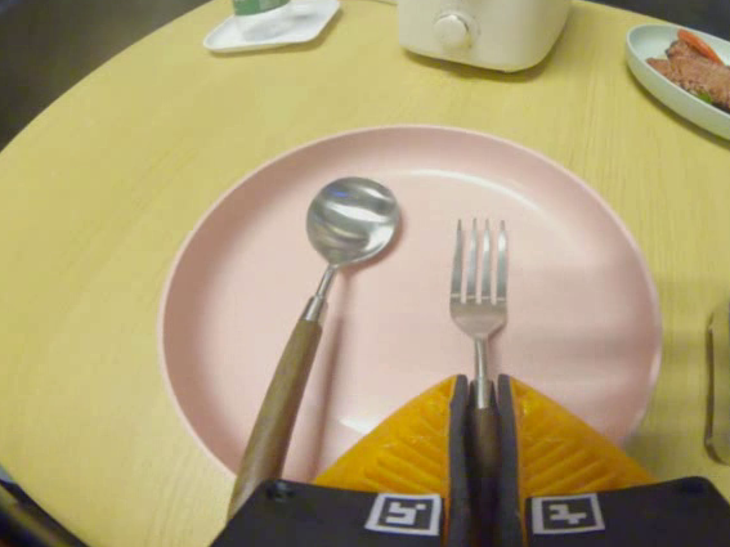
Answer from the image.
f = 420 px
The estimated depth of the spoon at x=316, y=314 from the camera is 171 millimetres.
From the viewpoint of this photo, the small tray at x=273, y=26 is 360 millimetres away.
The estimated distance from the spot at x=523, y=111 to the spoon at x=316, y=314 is 215 millimetres.
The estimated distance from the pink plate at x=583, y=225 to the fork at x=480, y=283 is 60 millimetres.
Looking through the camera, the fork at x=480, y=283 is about 183 millimetres away.
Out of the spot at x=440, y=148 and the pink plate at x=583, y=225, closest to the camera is the pink plate at x=583, y=225.
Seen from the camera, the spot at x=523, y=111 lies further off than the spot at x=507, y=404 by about 141 millimetres.
